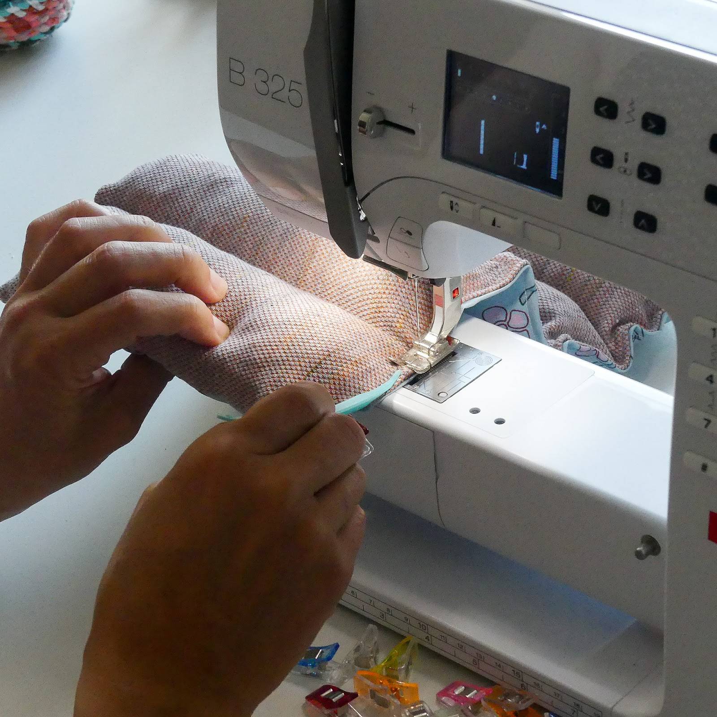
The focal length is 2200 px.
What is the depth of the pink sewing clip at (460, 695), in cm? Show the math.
Endpoints: (436, 695), (492, 691)
Physical size: about 2.6 cm
Size in pixels = sqrt((492 - 436)^2 + (695 - 691)^2) = 56 px
Depth = focal length * physical size / size in pixels = 2200 * 2.6 / 56 = 102.1 cm
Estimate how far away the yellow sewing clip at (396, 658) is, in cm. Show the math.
Endpoints: (409, 635), (394, 679)
Physical size: about 2.2 cm
Size in pixels = sqrt((409 - 394)^2 + (679 - 635)^2) = 46 px
Depth = focal length * physical size / size in pixels = 2200 * 2.2 / 46 = 105.2 cm
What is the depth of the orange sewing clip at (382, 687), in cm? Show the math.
Endpoints: (353, 680), (419, 696)
Physical size: about 3.1 cm
Size in pixels = sqrt((419 - 353)^2 + (696 - 680)^2) = 68 px
Depth = focal length * physical size / size in pixels = 2200 * 3.1 / 68 = 100.3 cm
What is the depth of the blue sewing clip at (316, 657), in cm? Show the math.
Endpoints: (292, 671), (339, 644)
Physical size: about 2.5 cm
Size in pixels = sqrt((339 - 292)^2 + (671 - 644)^2) = 54 px
Depth = focal length * physical size / size in pixels = 2200 * 2.5 / 54 = 101.9 cm
